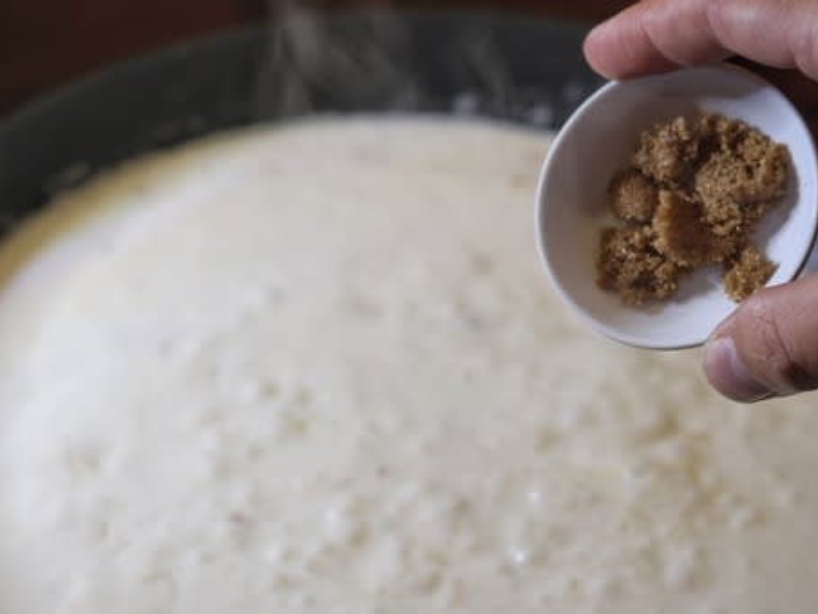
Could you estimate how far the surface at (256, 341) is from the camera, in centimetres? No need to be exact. 53 centimetres
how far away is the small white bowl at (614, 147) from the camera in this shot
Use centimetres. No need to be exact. 43 centimetres
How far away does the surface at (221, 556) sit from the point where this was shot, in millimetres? 475 millimetres
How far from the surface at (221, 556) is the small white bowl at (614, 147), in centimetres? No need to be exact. 14 centimetres
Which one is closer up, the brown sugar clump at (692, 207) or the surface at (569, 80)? The brown sugar clump at (692, 207)
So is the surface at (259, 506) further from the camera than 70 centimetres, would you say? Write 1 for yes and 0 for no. 0
